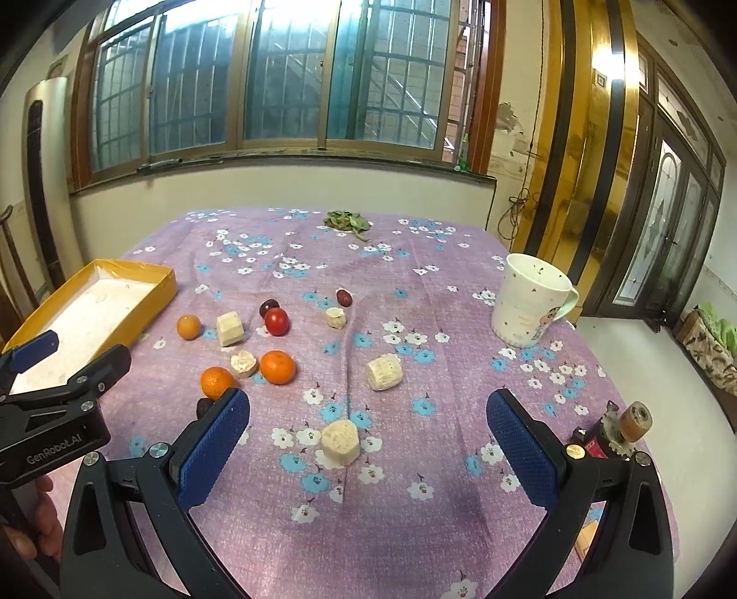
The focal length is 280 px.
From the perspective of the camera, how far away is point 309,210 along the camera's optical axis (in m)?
0.729

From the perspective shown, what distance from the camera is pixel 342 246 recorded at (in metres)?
0.558

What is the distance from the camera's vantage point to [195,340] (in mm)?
301

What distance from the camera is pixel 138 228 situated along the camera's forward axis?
1.266 meters

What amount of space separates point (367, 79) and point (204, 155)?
93.9 centimetres

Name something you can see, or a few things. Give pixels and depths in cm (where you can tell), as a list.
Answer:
- pale chunk (340,443): 19.3 cm
- white mug (530,305): 30.7 cm
- cork (636,421)

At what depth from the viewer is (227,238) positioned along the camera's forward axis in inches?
21.47

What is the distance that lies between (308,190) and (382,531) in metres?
1.374

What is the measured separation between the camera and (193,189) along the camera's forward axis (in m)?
1.206

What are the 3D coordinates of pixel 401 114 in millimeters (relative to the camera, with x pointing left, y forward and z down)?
(-191, 1254, -1032)

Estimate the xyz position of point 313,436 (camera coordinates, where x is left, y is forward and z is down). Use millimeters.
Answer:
(46, 226, 113)

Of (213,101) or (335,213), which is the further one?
(213,101)

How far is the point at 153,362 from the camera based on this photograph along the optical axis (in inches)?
10.24

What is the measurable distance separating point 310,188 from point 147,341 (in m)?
1.171

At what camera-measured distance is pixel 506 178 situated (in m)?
1.265

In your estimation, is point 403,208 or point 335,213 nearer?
point 335,213

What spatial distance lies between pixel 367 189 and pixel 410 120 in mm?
490

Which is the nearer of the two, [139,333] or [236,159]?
[139,333]
